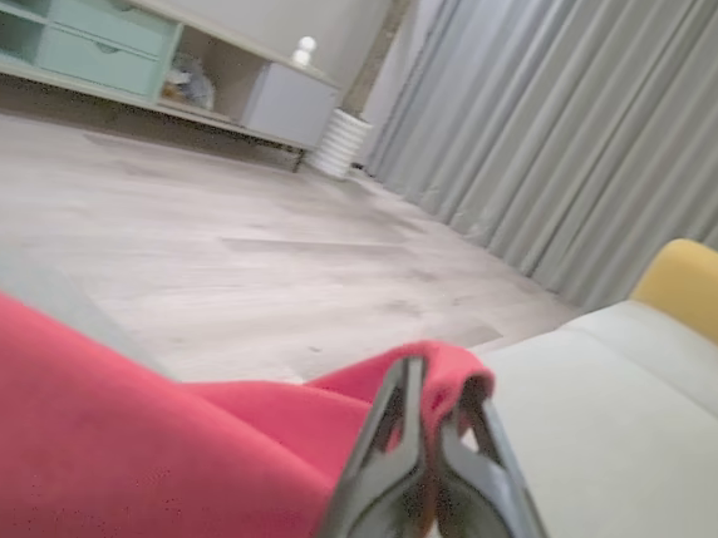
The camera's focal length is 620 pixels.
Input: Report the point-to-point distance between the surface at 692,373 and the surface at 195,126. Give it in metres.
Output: 2.59
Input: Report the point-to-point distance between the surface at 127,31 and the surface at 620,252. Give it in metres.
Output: 2.72
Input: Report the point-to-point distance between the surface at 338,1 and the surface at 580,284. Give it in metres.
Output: 2.07
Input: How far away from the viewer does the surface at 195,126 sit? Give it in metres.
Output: 3.27
